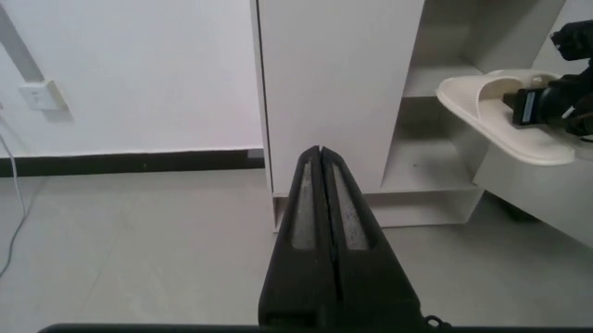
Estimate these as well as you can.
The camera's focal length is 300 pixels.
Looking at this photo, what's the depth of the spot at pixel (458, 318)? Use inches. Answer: approx. 22.4 in
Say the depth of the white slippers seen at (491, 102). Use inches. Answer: approx. 15.0 in
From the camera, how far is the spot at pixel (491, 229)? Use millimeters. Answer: approx. 717 mm
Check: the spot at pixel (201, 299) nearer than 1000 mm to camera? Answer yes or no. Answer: yes
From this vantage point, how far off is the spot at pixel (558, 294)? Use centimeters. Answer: approx. 60.4 cm
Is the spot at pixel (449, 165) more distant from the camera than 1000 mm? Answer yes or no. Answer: no
